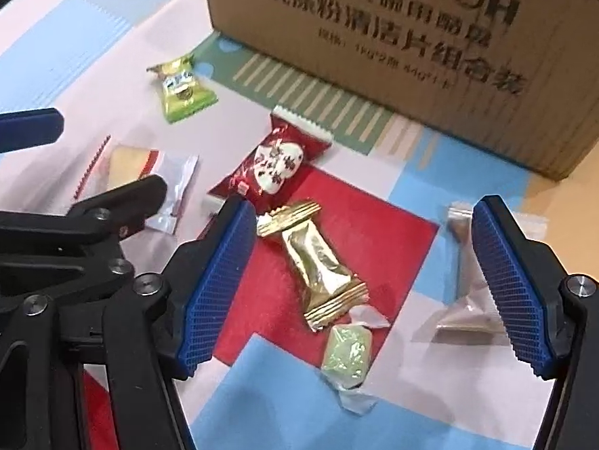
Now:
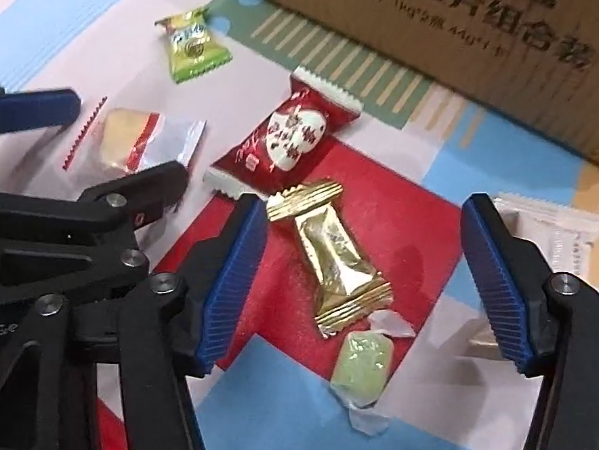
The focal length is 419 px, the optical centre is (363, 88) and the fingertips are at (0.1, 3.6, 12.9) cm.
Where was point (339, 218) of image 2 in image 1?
[318, 231]
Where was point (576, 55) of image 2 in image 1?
[511, 84]
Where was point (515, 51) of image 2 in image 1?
[459, 83]
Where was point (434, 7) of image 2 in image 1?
[389, 50]
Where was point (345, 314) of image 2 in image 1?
[330, 311]
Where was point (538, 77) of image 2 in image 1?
[481, 103]
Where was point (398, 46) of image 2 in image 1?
[361, 83]
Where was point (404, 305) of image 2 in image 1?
[379, 301]
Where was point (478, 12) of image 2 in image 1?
[426, 53]
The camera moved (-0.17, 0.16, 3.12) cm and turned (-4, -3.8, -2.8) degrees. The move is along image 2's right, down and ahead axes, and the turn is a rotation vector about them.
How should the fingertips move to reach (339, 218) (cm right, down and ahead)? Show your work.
Same point in image 1: (318, 231)
Lens distortion: too large to triangulate
Depth: about 14.4 cm
Right of the camera: about -0.9 cm
Down from the camera: about 4.6 cm
Offset = (right, down, depth) - fingertips = (-0.9, 4.6, 14.4) - (0.1, 3.6, 12.9) = (-1.0, 1.0, 1.5) cm
Would the fingertips close on that exact spot? maybe
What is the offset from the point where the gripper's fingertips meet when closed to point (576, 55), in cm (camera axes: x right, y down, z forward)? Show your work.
Same point in image 1: (511, 84)
Lens distortion: too large to triangulate
Depth: about 13.9 cm
Right of the camera: about 7.8 cm
Down from the camera: about -1.2 cm
Offset = (right, down, depth) - fingertips = (7.8, -1.2, 13.9) - (0.1, 3.6, 12.9) = (7.7, -4.8, 1.0) cm
Would the fingertips close on that exact spot? no
